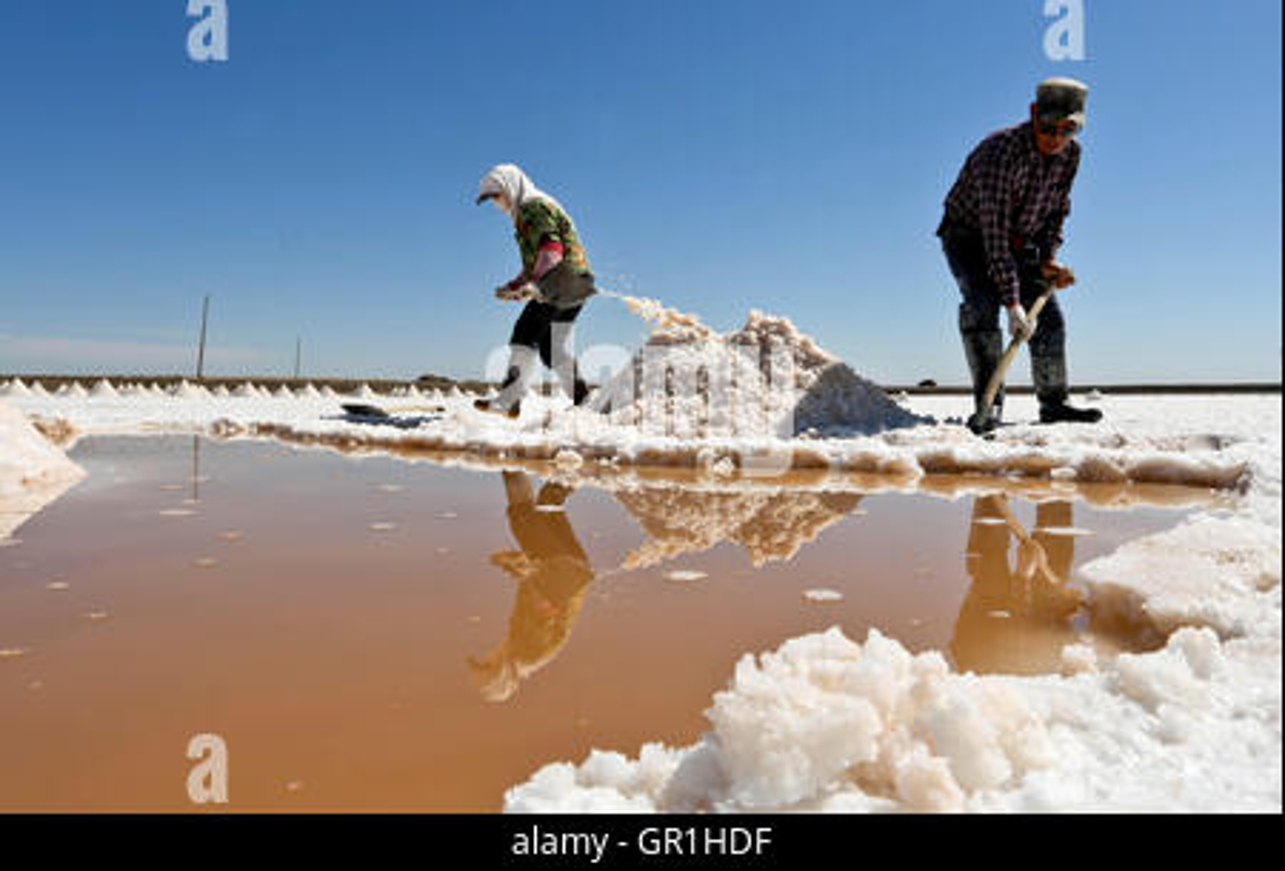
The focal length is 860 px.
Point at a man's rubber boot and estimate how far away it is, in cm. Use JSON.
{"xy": [980, 358], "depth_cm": 426.5}
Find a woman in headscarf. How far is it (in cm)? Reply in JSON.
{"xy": [538, 287], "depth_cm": 475.5}
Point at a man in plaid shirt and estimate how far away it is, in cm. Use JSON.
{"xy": [1018, 247], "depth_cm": 421.0}
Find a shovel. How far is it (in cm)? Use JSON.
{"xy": [1018, 346], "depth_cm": 401.2}
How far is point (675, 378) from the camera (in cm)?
448.7
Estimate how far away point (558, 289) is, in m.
4.808
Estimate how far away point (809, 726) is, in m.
1.203
